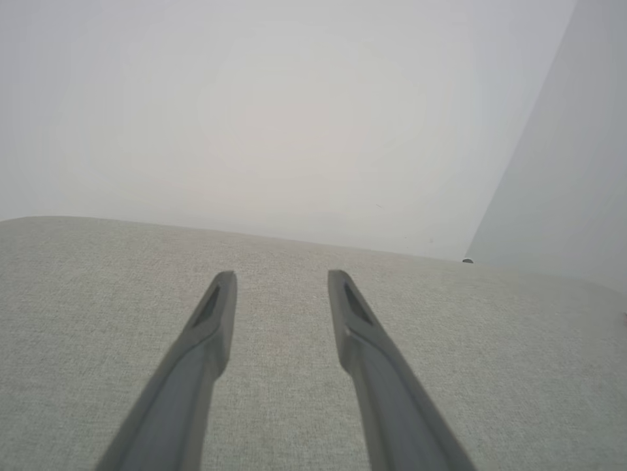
**I'd like the distance from the camera to the surface at column 114, row 363. No need to be exact. Answer in a sentence.**
I'd say 0.23 m.

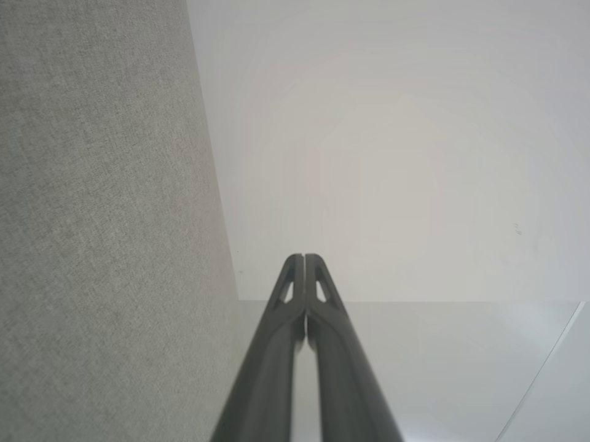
**I'd like the distance from the camera to the surface at column 54, row 353. No need to be exact. Answer in a sentence.**
I'd say 0.16 m.

